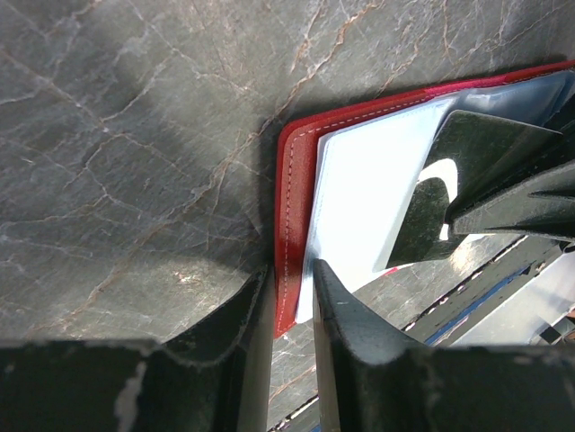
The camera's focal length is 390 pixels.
> Estimate the camera's range to point column 497, row 182. Roughly is fine.
17 cm
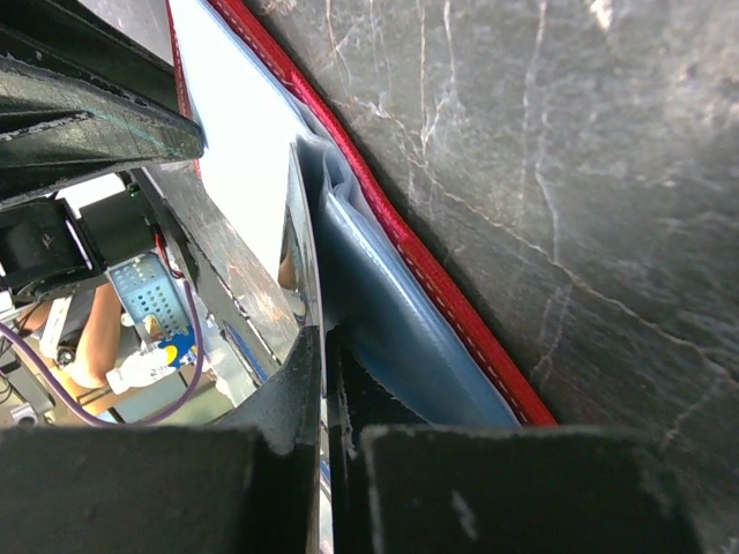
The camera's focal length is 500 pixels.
> Estimate the camera's range to point column 340, row 158. Roughly is fine.
10 cm
